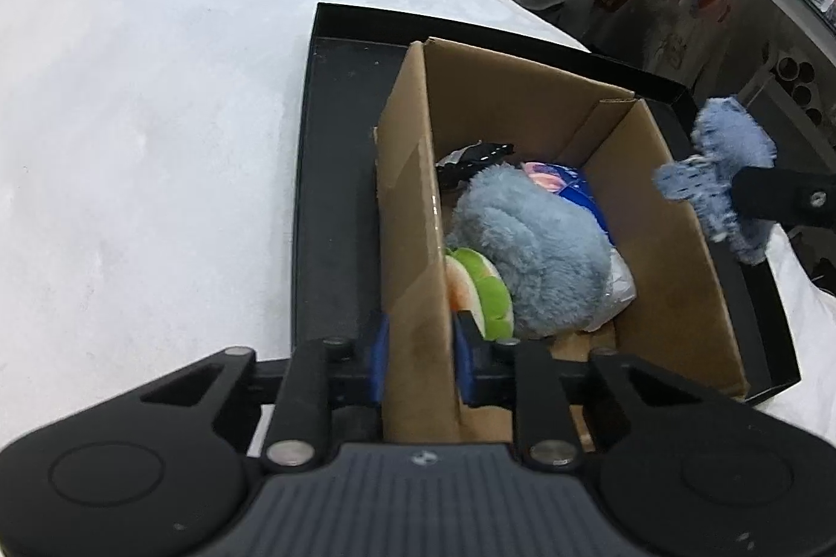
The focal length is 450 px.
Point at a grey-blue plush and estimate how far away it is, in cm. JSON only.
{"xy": [547, 245], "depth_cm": 20.2}
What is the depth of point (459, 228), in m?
0.236
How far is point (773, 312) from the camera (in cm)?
32.2
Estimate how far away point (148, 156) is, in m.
0.255
